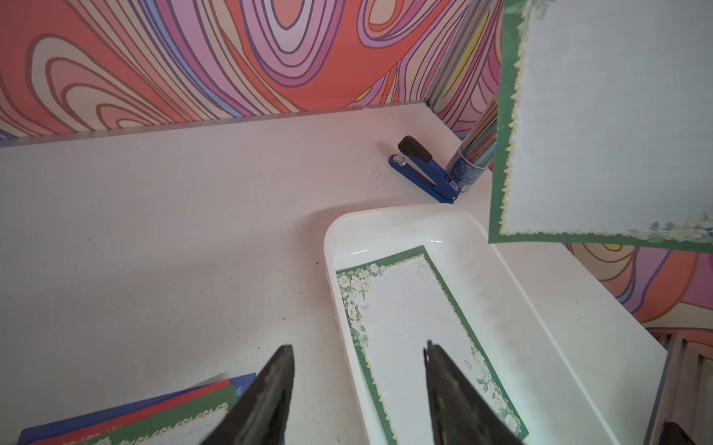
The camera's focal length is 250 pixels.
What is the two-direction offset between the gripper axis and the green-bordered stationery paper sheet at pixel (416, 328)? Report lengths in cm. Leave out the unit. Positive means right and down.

[7.7, 18.0]

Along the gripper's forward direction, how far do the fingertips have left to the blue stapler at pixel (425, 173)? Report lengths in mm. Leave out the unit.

424

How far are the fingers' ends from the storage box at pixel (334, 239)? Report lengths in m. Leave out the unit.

0.211

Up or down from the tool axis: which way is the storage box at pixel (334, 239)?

down

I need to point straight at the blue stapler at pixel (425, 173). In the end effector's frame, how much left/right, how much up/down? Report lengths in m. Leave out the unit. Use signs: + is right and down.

[0.136, 0.063]

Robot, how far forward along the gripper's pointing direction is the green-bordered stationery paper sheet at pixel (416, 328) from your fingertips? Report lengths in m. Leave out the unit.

0.169

